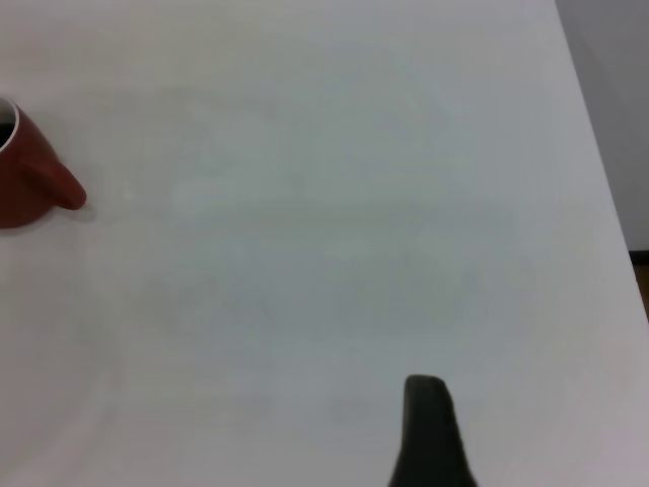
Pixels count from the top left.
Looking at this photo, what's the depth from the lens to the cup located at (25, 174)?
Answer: Looks like 50.5 centimetres.
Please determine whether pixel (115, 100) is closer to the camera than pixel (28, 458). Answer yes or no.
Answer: no
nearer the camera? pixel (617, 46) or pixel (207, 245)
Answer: Pixel (207, 245) is nearer the lens.
